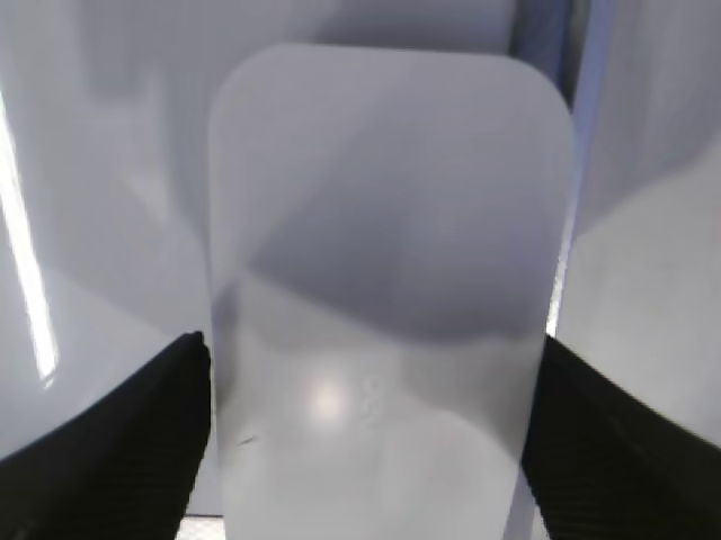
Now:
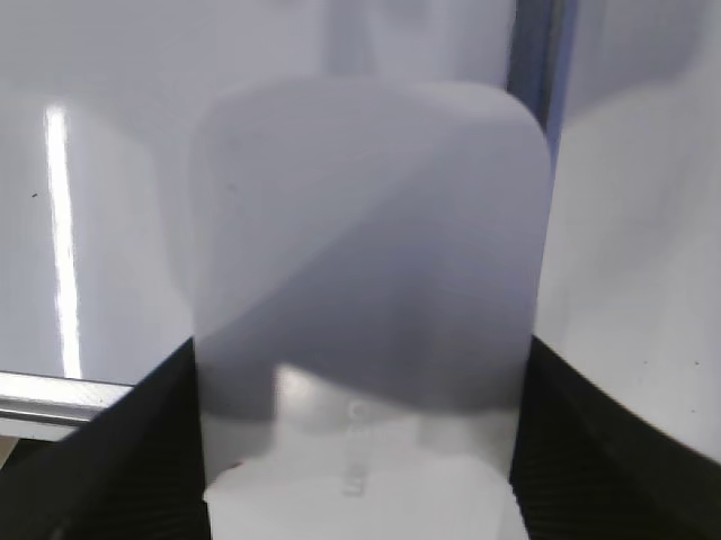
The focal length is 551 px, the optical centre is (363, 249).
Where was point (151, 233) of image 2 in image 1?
[12, 320]
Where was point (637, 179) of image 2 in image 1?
[680, 212]
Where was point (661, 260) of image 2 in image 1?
[706, 311]
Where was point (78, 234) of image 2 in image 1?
out of view
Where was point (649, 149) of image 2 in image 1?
[699, 171]
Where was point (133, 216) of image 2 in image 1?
out of view
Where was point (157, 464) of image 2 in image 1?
on the gripper
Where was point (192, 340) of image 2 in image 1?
on the gripper
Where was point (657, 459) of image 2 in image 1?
on the gripper
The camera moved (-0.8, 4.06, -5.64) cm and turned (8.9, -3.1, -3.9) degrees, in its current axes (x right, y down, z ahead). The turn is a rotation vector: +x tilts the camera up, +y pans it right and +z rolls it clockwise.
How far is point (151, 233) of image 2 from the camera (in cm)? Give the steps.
Same point in image 1: (12, 320)
Lens distortion: small
With the camera's turn undone = (12, 320) rotated by (-8.9, 3.1, 3.9) degrees = (36, 382)
Parallax in y = 382 − 233 = 149 px
Pixels from centre = 382 − 249 = 133 px
Depth = (focal length × move down − pixels from centre × move ahead) ÷ parallax = (551 × 4.06 − 133 × (-5.64)) ÷ 149 = (2237.06 − (-750.12)) ÷ 149 = 2987.18 ÷ 149 = 20.0 cm
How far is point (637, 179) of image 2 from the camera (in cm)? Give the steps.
Same point in image 1: (680, 212)
Lens distortion: small
With the camera's turn undone = (680, 212) rotated by (-8.9, 3.1, 3.9) degrees = (722, 322)
Parallax in y = 322 − 179 = 143 px
Pixels from centre = 322 − 249 = 73 px
Depth = (focal length × move down − pixels from centre × move ahead) ÷ parallax = (551 × 4.06 − 73 × (-5.64)) ÷ 143 = (2237.06 − (-411.72)) ÷ 143 = 2648.78 ÷ 143 = 18.5 cm
